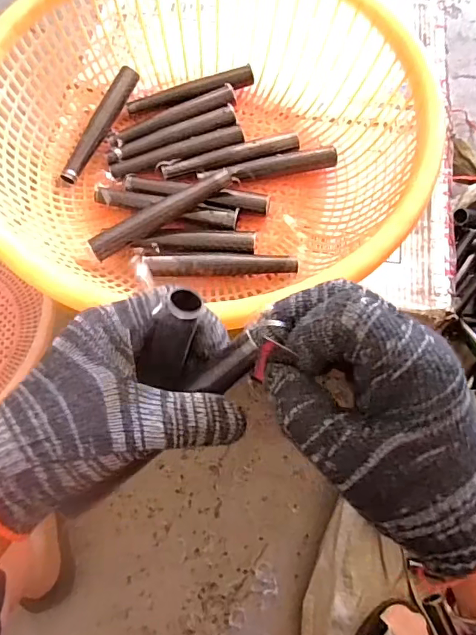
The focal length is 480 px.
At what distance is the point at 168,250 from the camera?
0.461m

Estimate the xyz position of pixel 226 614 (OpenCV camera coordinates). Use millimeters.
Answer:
(-15, 379, 647)

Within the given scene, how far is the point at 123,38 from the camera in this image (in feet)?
1.631

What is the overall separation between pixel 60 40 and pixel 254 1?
209mm

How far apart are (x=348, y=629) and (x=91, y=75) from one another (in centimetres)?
73.1

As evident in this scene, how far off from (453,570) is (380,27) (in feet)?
1.436

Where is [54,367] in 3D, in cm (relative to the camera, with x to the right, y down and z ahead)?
(-8.4, 2.2, 21.8)

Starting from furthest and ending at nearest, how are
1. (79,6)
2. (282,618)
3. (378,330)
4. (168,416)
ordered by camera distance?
(282,618), (79,6), (168,416), (378,330)

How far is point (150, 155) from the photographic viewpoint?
0.494 meters

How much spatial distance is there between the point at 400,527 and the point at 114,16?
0.528 metres

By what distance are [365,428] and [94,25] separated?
49.0 cm

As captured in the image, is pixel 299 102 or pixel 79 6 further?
pixel 299 102

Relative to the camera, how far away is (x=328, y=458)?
0.205m

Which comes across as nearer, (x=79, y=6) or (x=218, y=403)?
(x=218, y=403)

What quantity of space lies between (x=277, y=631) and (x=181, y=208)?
54.3 centimetres

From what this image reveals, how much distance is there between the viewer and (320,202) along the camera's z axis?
1.641 ft

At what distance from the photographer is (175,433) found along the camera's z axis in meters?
0.222

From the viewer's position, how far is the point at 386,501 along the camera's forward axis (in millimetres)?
200

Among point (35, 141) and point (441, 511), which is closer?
point (441, 511)

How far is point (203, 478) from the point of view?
69.4cm

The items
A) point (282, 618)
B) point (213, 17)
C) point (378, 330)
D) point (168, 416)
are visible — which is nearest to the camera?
point (378, 330)

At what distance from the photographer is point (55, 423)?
206 millimetres

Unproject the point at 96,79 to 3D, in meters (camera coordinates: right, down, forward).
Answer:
(-0.158, -0.266, 0.508)
